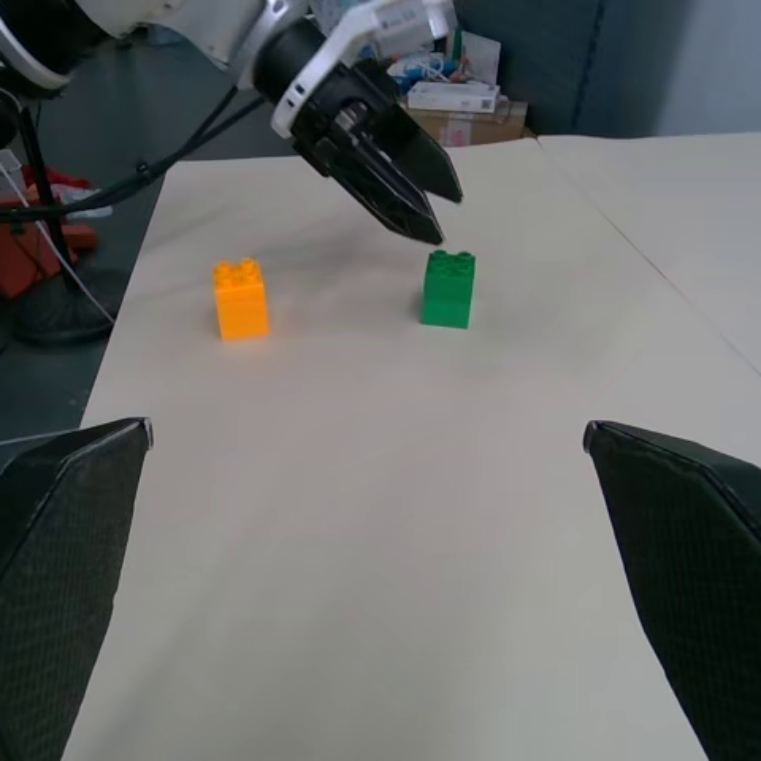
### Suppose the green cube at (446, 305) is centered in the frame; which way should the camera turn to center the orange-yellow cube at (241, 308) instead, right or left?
left

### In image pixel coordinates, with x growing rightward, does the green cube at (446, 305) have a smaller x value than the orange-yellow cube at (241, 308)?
no

